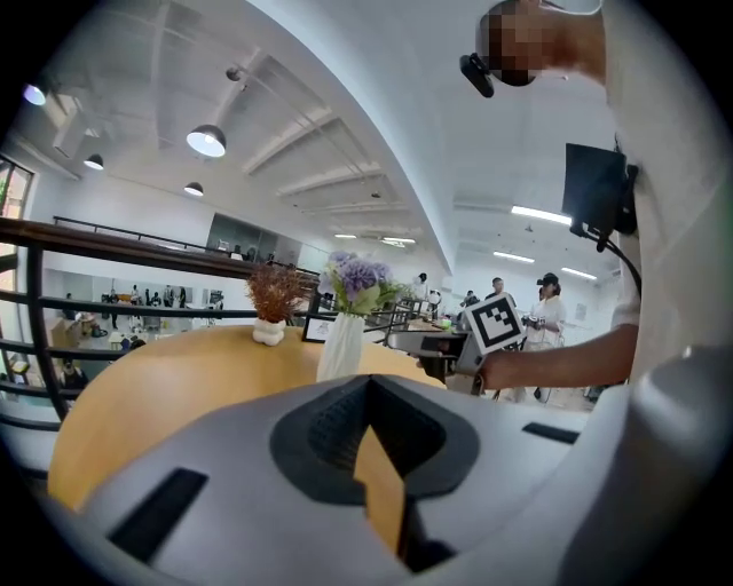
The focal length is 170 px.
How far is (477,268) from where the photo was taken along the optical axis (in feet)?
15.61

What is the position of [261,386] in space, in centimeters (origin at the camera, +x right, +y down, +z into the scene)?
(-22.4, 20.3, 31.7)

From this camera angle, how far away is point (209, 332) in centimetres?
43.2

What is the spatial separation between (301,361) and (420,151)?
6.932ft

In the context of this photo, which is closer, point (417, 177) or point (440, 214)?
point (417, 177)

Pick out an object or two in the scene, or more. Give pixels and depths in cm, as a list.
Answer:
- vase (340,348): 27.6 cm

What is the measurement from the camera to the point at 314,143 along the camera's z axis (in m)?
2.65

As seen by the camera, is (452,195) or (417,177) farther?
(452,195)

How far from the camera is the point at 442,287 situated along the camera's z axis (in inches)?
200.12

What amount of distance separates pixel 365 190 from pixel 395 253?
248.3 cm

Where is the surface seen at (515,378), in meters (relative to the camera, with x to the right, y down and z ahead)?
(0.218, 0.123, 0.188)

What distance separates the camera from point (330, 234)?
6284 mm

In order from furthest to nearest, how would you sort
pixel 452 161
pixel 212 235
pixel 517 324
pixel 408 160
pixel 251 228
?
pixel 251 228
pixel 212 235
pixel 452 161
pixel 408 160
pixel 517 324

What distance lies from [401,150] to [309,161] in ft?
10.21

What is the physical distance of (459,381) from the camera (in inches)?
8.48

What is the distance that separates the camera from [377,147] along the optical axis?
1055 mm

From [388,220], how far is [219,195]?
484.3 cm

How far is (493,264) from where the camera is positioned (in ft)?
14.90
